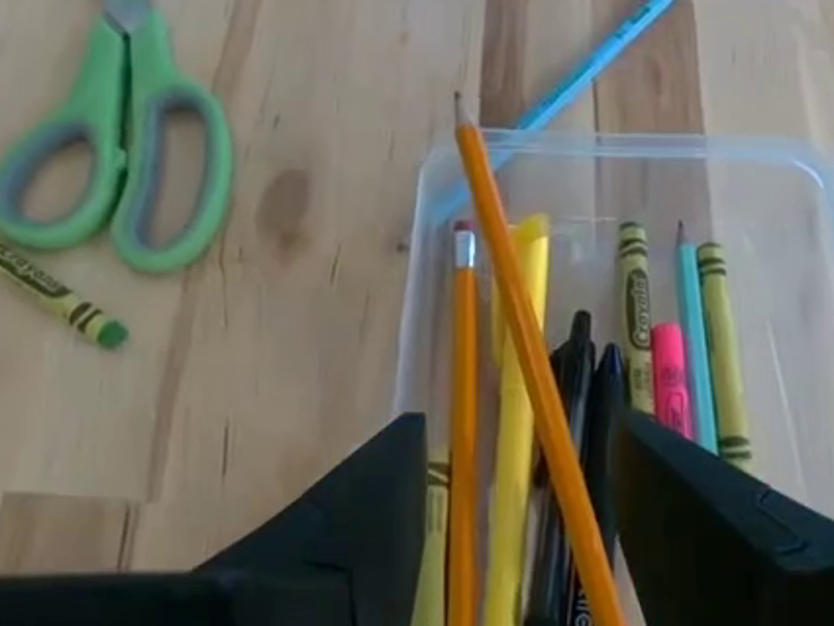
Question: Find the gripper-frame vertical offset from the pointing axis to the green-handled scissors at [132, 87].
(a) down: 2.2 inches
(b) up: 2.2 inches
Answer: b

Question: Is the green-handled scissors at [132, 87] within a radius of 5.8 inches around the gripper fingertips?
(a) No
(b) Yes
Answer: a

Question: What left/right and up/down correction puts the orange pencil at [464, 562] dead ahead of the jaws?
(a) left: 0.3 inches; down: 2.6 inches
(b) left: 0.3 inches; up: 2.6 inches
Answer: a

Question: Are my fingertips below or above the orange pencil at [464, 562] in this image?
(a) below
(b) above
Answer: b

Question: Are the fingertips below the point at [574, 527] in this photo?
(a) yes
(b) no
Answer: b

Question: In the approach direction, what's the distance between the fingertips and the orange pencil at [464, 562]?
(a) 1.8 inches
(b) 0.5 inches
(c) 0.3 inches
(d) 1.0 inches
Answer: a

